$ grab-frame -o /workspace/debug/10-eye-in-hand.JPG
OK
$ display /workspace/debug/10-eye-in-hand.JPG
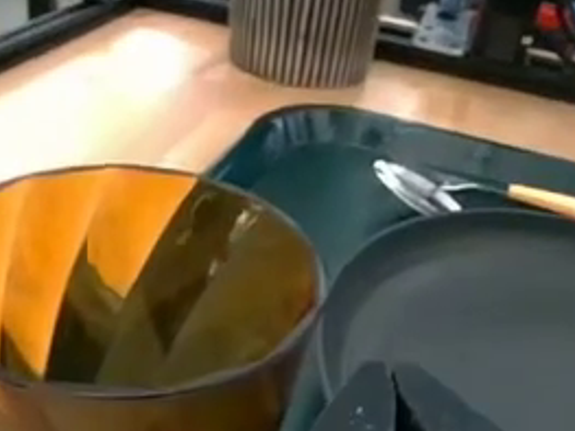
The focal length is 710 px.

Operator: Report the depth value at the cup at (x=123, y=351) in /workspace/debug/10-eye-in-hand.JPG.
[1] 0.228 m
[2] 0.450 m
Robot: 1
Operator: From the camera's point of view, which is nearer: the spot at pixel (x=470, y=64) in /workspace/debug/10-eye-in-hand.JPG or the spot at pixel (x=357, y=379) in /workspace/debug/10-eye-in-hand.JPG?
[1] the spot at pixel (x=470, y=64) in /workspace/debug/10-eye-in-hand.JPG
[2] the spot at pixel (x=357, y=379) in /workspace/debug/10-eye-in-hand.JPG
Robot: 2
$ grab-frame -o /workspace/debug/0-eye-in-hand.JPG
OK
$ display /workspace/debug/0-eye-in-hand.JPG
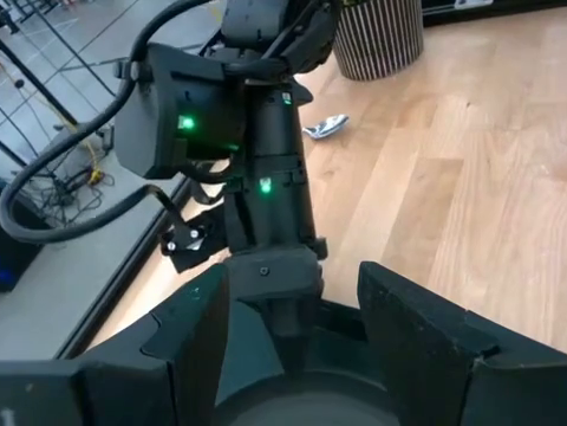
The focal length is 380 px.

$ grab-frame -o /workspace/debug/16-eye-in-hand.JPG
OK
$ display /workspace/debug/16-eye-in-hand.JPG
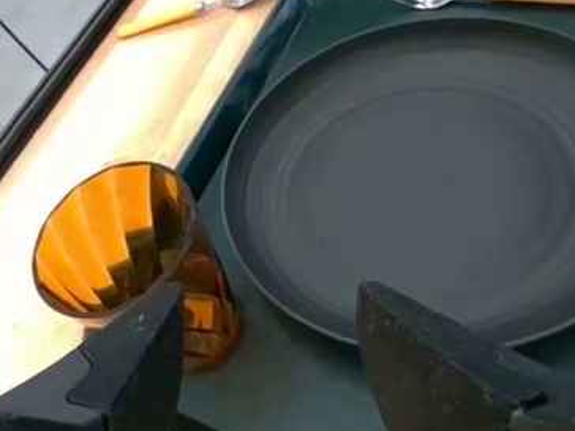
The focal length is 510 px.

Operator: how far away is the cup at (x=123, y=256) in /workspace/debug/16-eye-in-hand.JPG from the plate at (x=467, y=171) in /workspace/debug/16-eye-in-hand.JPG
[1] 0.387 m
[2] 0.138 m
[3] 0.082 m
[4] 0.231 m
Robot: 4
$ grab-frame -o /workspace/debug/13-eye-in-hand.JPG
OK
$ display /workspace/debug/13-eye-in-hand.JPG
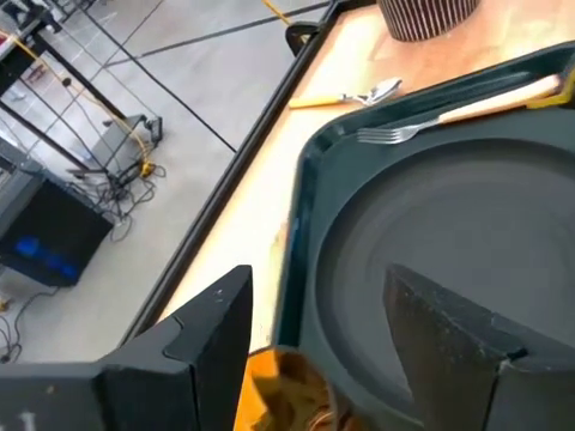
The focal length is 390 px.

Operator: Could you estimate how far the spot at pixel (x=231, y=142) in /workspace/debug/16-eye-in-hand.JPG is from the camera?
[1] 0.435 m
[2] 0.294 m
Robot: 1
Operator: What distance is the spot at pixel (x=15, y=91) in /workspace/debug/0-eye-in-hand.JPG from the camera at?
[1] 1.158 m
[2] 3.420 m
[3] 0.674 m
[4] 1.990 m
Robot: 2
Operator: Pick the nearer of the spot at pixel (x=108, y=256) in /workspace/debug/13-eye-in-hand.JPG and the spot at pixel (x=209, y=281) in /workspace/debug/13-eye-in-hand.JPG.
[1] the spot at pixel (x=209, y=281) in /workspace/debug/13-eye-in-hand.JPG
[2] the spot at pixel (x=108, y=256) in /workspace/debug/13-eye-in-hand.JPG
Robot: 1
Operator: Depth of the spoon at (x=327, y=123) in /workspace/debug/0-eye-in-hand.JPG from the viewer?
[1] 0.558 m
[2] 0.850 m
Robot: 1
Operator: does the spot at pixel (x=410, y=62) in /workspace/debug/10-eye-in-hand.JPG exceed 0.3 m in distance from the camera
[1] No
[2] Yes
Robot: 2
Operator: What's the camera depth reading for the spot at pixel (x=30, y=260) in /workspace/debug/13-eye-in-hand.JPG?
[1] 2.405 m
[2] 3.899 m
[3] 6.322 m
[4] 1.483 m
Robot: 1
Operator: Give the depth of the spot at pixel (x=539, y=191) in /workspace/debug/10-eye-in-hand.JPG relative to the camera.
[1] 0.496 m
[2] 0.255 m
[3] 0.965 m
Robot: 1
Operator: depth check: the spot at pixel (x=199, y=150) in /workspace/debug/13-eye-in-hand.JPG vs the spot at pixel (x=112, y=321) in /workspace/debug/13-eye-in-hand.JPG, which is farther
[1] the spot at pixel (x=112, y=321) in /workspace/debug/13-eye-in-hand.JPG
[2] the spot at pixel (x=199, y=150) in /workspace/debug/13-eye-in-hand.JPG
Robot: 2
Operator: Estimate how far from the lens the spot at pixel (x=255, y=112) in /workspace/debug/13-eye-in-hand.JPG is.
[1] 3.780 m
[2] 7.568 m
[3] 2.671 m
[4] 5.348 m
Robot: 3
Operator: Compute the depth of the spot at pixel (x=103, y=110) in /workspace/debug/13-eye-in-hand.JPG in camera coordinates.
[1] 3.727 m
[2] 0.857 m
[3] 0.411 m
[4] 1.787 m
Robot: 1
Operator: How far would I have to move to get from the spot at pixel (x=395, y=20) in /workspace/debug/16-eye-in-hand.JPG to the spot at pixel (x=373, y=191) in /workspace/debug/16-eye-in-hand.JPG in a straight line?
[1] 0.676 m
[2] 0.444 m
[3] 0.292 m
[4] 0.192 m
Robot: 4
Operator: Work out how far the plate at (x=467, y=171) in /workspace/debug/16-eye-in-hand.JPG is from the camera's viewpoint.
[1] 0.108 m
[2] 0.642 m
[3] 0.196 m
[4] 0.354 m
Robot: 4
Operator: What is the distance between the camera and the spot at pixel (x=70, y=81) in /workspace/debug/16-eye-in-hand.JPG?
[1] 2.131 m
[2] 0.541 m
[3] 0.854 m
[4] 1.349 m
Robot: 2
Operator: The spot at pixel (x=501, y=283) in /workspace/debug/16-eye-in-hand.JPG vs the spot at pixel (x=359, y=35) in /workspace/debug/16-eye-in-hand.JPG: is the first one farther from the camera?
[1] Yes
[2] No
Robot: 2
